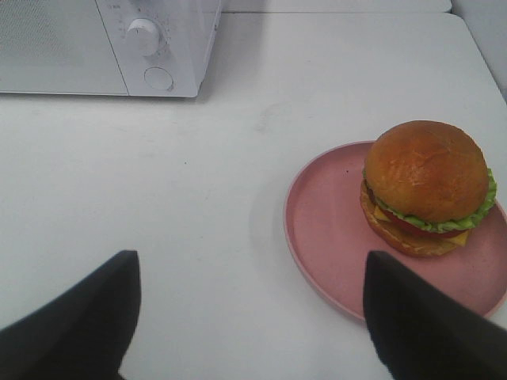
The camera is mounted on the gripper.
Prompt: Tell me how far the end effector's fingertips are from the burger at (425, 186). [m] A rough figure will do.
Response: 0.24 meters.

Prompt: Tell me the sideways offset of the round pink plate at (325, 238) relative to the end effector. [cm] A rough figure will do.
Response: 8 centimeters to the right.

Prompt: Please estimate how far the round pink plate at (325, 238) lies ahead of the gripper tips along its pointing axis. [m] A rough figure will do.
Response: 0.24 meters.

